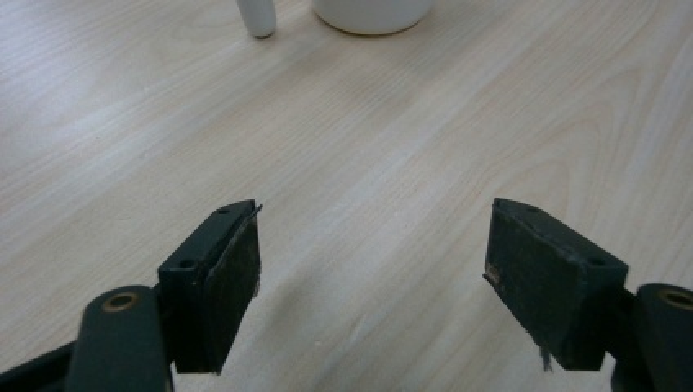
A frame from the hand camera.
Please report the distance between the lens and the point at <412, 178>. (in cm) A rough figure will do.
approx. 14 cm
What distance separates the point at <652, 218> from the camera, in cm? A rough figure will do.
approx. 13 cm
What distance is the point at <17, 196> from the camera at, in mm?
approx. 144 mm
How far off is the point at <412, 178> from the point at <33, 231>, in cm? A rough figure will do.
approx. 15 cm
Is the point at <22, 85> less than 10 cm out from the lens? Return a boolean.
false
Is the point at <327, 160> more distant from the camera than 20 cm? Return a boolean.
false
